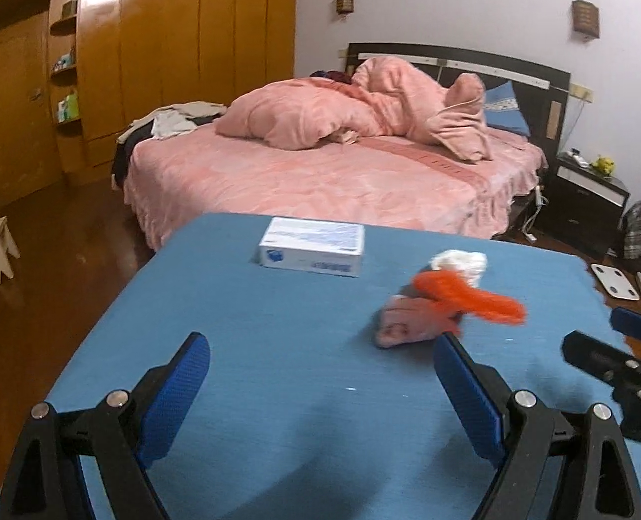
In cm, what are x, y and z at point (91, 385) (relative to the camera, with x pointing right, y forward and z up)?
(-18.5, 18.3, -10.2)

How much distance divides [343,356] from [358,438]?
0.234 feet

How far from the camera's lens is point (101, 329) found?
234 millimetres

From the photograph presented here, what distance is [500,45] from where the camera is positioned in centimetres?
148.7

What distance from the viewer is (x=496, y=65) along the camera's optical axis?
5.105ft

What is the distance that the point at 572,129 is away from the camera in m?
1.367

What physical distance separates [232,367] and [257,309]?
0.067m

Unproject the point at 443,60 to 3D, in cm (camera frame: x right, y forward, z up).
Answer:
(92.7, 183.1, 150.4)

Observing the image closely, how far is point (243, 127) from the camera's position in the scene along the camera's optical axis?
0.998 metres

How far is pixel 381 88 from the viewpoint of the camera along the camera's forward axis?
44.09 inches

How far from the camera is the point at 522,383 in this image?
0.200 m

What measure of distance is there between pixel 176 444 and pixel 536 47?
2.462m

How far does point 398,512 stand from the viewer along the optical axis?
0.130m

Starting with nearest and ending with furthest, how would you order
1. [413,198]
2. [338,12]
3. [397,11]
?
1. [413,198]
2. [397,11]
3. [338,12]

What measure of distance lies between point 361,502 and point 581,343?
0.150 m

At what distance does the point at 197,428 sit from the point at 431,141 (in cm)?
112.2

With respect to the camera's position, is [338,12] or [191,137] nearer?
[191,137]

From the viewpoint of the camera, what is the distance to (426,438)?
171 millimetres

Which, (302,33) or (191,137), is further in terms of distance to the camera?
(302,33)

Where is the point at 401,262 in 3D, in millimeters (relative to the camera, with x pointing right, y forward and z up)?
(91, 340, -3)

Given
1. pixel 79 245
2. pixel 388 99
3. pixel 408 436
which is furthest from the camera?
pixel 79 245

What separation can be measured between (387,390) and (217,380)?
0.409 feet

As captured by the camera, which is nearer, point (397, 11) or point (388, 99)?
point (388, 99)
